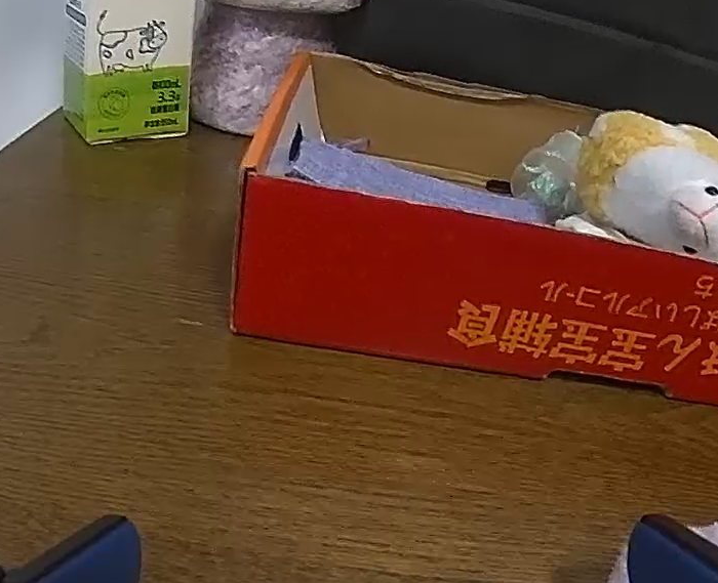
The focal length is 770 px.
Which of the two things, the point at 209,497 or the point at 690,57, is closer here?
the point at 209,497

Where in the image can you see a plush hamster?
(677, 189)

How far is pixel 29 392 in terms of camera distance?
0.256 m

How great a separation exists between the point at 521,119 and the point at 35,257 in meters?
0.308

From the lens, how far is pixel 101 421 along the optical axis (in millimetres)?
249

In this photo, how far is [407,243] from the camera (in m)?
0.280

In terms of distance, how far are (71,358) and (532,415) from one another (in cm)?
18.0

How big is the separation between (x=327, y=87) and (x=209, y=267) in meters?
0.177

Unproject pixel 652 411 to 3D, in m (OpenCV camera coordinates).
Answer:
(0.125, 0.050, 0.307)

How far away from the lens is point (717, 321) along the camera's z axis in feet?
0.957

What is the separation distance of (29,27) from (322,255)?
0.472m

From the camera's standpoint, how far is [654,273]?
282 millimetres

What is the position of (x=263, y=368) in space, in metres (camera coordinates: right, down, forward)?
(-0.037, 0.029, 0.292)

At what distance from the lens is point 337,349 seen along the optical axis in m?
0.309

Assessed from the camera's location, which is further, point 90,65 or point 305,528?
point 90,65

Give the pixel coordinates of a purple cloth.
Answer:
[390, 178]

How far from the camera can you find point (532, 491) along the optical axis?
25.3 centimetres

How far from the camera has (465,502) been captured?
0.801 ft

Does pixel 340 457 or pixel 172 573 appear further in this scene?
pixel 340 457
